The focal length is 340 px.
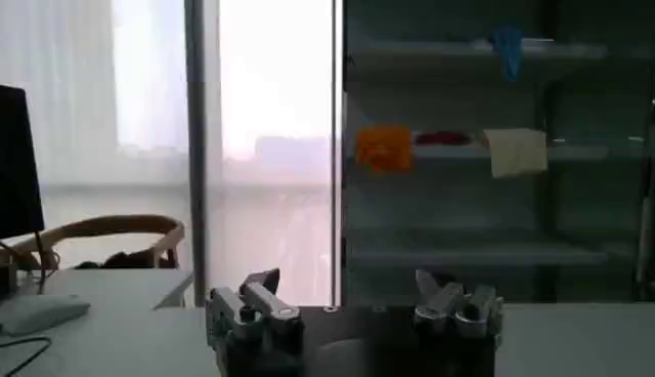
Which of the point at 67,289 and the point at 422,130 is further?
the point at 422,130

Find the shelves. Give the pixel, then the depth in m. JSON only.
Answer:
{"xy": [450, 153], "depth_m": 1.133}

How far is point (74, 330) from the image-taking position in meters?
0.51

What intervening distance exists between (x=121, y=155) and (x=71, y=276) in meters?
1.15

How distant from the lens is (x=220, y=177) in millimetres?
1710

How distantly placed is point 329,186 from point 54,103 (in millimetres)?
1433

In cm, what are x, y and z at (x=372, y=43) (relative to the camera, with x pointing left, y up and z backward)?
(-14.5, 49.6, -112.0)

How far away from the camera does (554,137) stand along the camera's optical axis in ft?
4.84

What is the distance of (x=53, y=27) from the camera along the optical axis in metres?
1.63

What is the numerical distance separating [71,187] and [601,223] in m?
2.54

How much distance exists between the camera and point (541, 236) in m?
1.38

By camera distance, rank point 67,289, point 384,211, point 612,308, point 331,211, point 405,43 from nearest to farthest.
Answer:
1. point 612,308
2. point 67,289
3. point 405,43
4. point 384,211
5. point 331,211

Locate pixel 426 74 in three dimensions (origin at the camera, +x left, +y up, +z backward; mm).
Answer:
(-392, 475, -1350)

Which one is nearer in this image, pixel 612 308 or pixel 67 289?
pixel 612 308

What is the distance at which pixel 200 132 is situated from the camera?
168.3cm

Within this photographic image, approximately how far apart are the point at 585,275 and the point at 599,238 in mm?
222

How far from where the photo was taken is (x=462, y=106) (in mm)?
1494

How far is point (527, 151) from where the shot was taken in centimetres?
111.8
